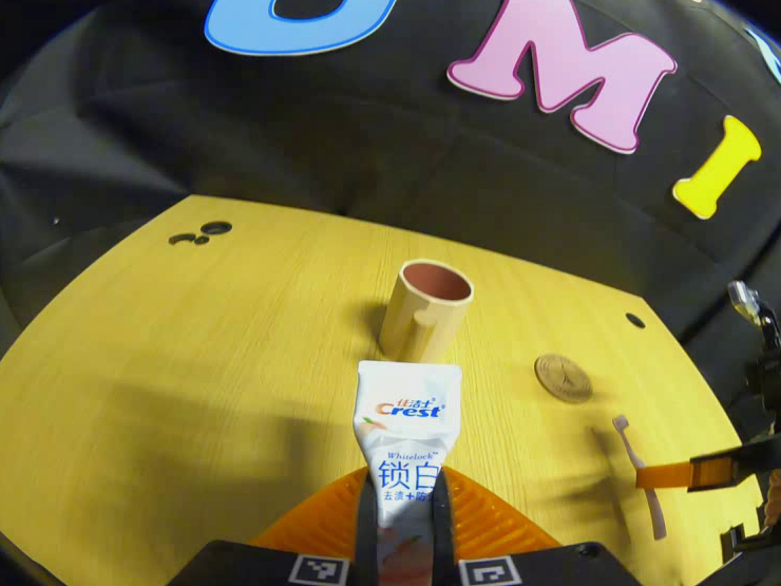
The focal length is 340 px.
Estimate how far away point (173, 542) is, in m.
0.149
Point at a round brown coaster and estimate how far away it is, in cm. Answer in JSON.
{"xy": [563, 378], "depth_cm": 41.7}
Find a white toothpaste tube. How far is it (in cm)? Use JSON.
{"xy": [407, 423], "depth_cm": 13.5}
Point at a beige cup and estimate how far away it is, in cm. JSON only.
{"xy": [425, 308], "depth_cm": 30.3}
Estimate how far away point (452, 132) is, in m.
0.432
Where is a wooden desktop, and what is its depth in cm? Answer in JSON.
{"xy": [156, 357], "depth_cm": 26.5}
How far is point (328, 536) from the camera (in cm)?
8.3
